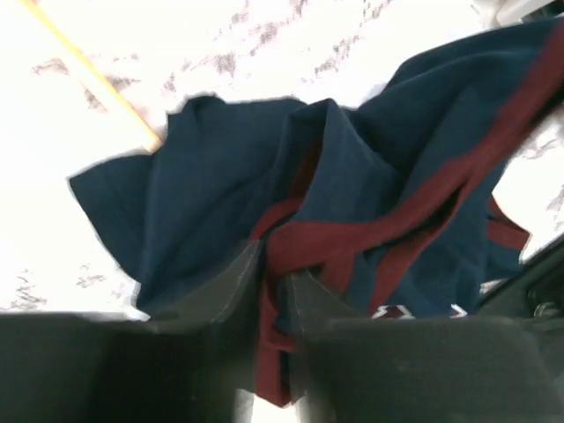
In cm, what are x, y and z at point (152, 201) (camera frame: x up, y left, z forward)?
(0.8, 7.6, 19.8)

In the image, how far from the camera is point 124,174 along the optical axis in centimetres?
22.3

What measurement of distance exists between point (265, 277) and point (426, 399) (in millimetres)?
116

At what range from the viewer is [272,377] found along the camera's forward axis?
0.670ft

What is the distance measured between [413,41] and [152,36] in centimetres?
22.6

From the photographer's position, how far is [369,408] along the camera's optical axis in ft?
0.097

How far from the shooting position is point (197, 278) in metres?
0.199

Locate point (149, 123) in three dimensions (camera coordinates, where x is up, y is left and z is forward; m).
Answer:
(0.066, 0.097, 0.246)

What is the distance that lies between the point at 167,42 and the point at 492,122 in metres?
0.220

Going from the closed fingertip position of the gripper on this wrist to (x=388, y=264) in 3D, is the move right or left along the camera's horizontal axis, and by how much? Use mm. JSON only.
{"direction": "right", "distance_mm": 65}

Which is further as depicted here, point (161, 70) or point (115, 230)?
point (161, 70)

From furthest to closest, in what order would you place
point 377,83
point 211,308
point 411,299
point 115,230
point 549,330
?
point 549,330 → point 377,83 → point 115,230 → point 411,299 → point 211,308

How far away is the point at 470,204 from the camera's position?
0.851 ft

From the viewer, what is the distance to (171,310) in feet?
0.283

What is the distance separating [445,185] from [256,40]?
0.637ft

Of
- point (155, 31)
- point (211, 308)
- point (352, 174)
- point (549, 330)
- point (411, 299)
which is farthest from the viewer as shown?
point (549, 330)

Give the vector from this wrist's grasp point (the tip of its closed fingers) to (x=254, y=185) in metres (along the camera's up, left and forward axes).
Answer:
(0.036, 0.011, 0.048)

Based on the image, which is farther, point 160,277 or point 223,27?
point 223,27

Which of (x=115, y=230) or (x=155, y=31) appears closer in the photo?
(x=115, y=230)

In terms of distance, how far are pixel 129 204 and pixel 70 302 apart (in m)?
0.083

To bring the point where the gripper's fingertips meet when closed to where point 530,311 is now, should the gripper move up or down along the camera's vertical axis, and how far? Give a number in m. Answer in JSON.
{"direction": "down", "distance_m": 0.084}

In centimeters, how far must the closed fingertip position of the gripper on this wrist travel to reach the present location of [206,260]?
6.3

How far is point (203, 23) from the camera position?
0.256m

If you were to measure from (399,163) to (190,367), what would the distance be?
14.9cm

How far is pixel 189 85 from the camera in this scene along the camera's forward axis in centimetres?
25.4

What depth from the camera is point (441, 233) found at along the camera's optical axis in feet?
0.790

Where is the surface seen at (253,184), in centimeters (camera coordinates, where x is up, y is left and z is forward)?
(1.8, 1.8, 19.8)
